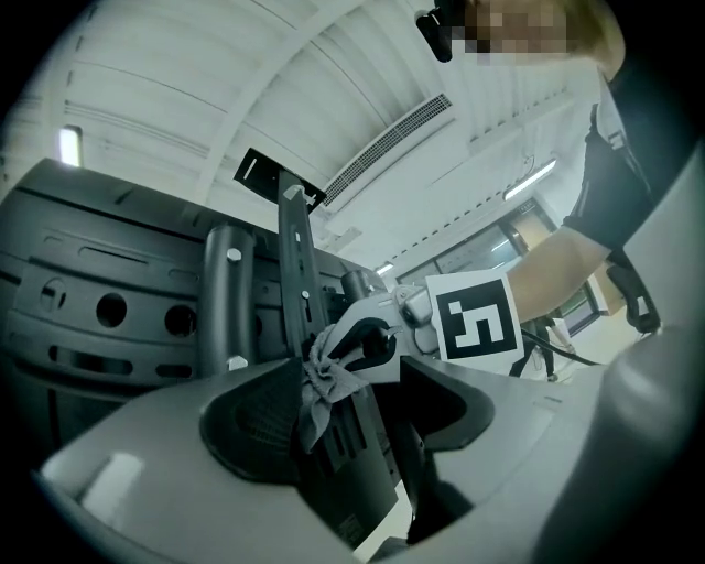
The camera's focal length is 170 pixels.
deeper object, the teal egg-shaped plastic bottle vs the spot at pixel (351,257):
teal egg-shaped plastic bottle not found
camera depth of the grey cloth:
134 millimeters
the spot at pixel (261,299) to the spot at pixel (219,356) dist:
103 millimeters
